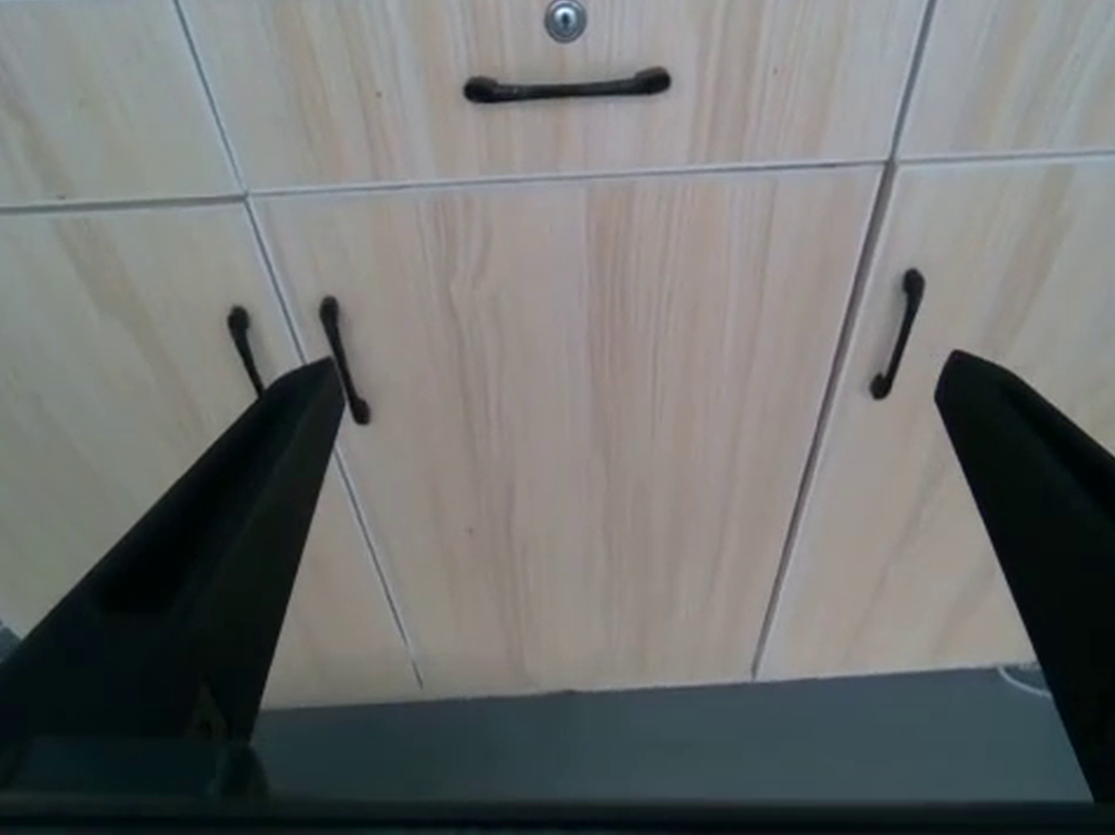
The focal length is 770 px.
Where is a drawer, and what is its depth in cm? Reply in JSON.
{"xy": [339, 64], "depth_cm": 46.3}
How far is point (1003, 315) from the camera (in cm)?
67.8
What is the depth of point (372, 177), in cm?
52.0
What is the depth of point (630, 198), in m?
0.552
